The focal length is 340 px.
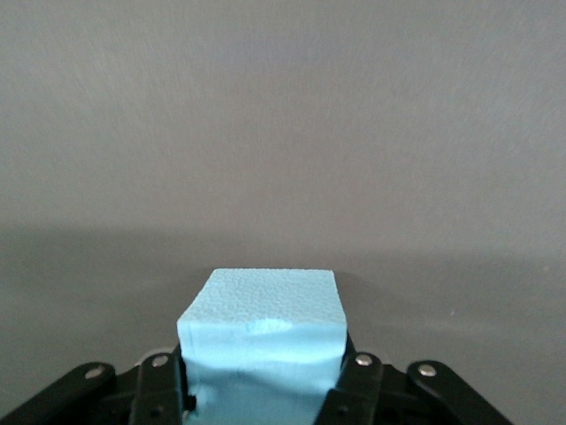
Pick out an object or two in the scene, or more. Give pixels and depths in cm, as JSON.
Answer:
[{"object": "blue block", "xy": [262, 341], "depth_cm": 11.6}]

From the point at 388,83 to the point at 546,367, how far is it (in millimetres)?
176

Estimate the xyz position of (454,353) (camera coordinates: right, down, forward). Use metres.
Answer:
(0.092, 0.077, 0.186)

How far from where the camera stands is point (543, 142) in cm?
17.2

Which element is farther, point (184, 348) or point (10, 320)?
point (10, 320)

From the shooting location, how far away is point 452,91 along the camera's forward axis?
0.17 meters

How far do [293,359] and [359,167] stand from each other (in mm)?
99

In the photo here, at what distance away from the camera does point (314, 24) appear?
0.543 ft

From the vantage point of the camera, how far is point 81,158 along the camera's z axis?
0.17 m

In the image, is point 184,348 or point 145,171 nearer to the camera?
point 184,348

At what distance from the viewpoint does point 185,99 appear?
17.1 cm

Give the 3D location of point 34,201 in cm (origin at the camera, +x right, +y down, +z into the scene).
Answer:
(-13.2, -0.7, 17.8)

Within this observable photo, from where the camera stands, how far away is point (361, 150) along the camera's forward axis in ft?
0.57

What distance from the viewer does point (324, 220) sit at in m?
0.18

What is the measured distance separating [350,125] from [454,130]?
0.05 metres

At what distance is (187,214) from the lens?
178 millimetres

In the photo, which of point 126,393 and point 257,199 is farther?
point 257,199

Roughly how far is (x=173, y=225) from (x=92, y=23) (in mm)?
107
